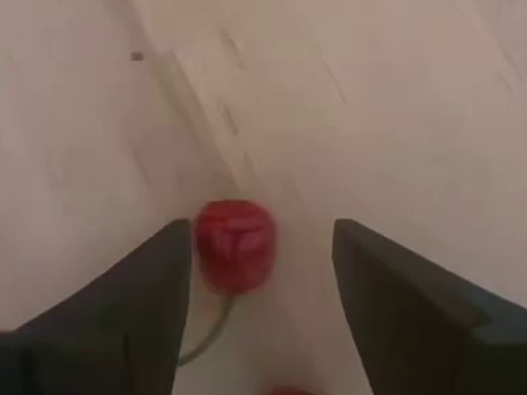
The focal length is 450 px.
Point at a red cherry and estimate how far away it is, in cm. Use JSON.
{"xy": [234, 230], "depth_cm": 11.1}
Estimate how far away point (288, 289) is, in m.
0.126
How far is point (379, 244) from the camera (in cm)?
9.0
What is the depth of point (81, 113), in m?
0.132
